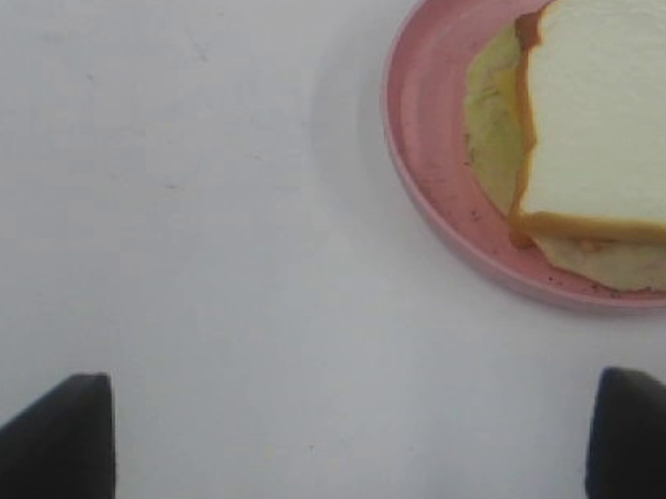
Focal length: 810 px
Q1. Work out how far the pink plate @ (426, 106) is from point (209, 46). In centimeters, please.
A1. approx. 12.4 cm

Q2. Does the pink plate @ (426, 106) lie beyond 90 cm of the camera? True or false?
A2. false

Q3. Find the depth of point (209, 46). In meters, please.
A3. approx. 0.436 m

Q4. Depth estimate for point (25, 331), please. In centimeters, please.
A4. approx. 36.6 cm

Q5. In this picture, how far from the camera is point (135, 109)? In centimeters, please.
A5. approx. 41.8 cm

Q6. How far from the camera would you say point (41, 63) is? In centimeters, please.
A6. approx. 43.1 cm

